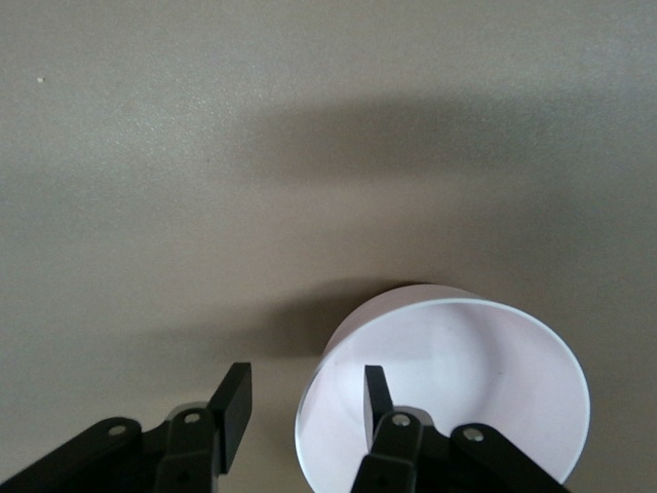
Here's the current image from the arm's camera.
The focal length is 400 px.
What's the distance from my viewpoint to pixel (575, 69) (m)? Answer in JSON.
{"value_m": 0.162}

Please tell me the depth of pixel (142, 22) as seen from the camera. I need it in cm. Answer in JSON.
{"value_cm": 15.3}

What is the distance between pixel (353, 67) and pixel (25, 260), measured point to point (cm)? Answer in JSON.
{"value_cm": 16.7}

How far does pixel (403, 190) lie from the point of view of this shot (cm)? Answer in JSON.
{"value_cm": 17.3}

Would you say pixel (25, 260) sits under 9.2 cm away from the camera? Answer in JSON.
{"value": false}

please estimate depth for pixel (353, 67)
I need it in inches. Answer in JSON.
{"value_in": 6.3}

